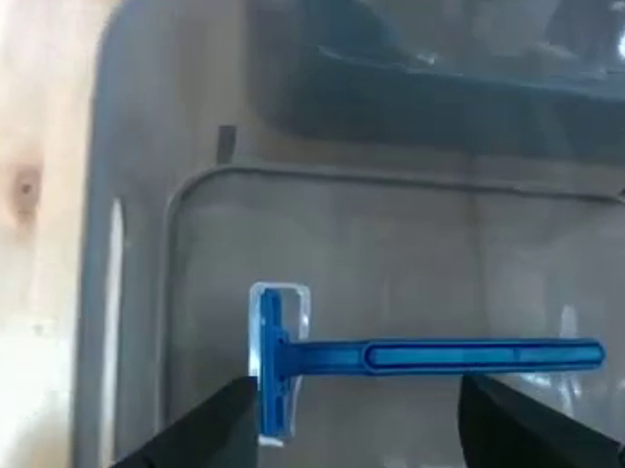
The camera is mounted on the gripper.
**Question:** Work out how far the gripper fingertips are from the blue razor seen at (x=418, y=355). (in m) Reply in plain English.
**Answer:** The blue razor seen at (x=418, y=355) sits 0.063 metres from the gripper's fingertips.

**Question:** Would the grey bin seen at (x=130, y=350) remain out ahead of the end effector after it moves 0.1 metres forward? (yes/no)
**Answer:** no

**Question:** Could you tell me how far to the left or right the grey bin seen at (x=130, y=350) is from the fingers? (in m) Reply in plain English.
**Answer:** The horizontal offset in the image from the tool tip to the grey bin seen at (x=130, y=350) is 0.065 metres to the left.

